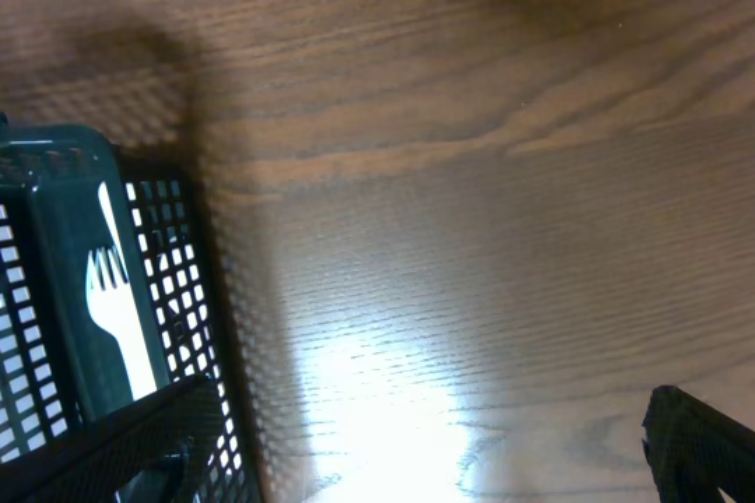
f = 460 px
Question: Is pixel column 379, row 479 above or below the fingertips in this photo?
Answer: Below

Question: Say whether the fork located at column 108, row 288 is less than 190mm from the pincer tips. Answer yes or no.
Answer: No

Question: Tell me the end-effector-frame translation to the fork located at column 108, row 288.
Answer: 197mm left / 65mm down / 167mm forward

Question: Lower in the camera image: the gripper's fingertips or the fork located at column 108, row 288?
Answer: The gripper's fingertips

